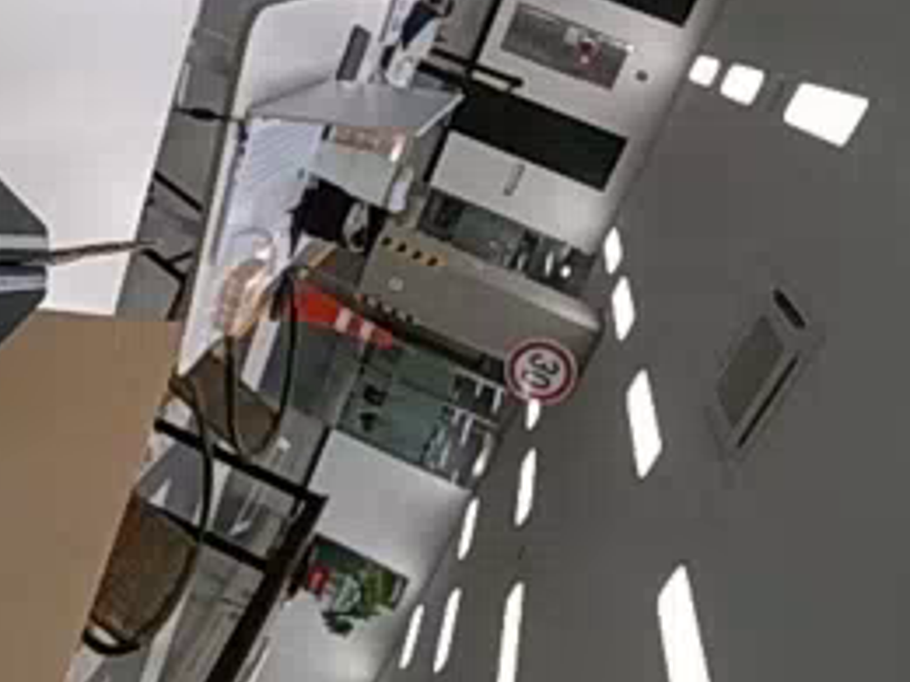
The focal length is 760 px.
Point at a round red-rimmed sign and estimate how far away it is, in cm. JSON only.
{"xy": [544, 361], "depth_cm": 523.7}
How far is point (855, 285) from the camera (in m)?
3.387
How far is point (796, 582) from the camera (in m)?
2.897
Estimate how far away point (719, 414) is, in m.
4.257
